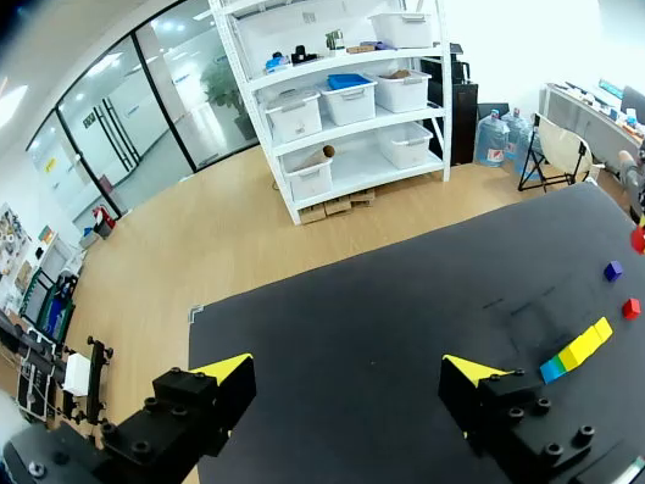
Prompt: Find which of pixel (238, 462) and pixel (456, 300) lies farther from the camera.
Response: Pixel (456, 300).

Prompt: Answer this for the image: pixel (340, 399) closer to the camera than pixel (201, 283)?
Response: Yes.

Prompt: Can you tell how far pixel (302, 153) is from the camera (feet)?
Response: 5.0 feet.

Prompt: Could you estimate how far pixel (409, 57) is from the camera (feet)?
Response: 4.6 feet.

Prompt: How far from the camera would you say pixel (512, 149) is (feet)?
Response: 5.2 feet.

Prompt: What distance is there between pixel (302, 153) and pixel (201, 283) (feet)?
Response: 3.4 feet.

